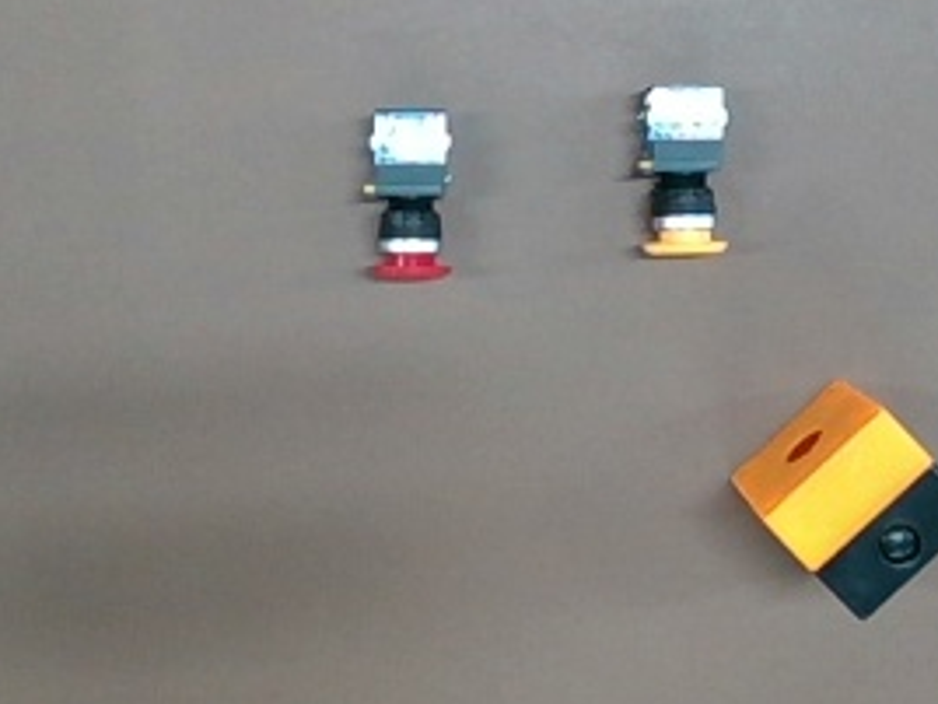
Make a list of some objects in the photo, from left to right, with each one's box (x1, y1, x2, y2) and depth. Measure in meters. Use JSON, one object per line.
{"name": "small toy figure", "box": [364, 109, 452, 284], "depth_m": 0.615}
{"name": "small toy figure", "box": [637, 84, 728, 259], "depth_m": 0.616}

